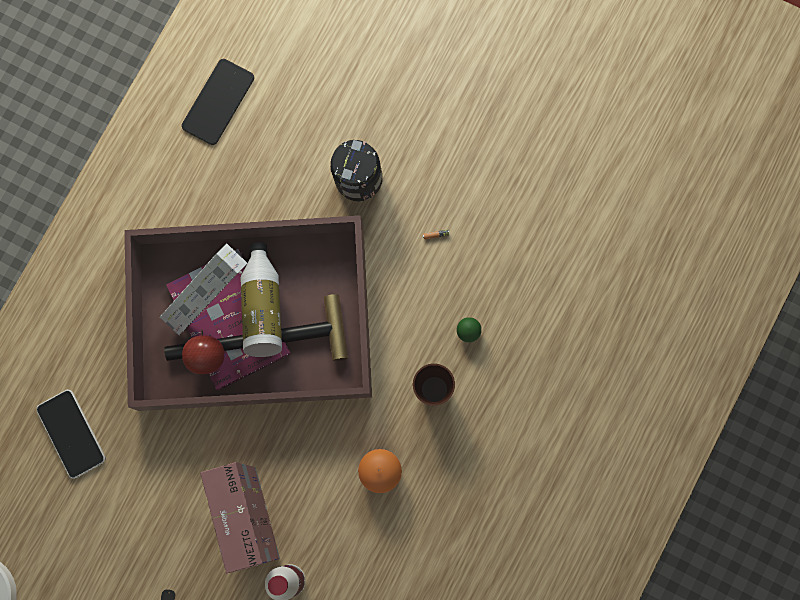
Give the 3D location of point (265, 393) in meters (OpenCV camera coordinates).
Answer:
(-0.221, 0.154, 2.121)

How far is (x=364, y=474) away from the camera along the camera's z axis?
83.02 inches

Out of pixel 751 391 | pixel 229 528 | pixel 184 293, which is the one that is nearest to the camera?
pixel 229 528

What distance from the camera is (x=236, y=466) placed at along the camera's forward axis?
1.970 m

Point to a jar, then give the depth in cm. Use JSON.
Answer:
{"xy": [356, 170], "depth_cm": 214.1}

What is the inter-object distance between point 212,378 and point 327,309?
227 mm

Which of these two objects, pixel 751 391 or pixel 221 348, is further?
pixel 751 391

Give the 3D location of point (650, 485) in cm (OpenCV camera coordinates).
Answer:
(41.7, 30.9, 214.6)

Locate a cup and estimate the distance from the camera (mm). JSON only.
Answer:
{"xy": [433, 384], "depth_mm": 2183}

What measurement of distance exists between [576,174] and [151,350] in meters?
0.795

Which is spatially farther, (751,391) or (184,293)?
(751,391)

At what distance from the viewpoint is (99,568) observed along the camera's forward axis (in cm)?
215.8

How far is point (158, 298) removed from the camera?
7.308 feet

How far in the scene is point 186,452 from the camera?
2.185 meters

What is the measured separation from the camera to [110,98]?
10.629ft

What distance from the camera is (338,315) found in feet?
7.172

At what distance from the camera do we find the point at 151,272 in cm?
223.6

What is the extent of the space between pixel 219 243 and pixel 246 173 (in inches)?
5.25

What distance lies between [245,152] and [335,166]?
210 mm
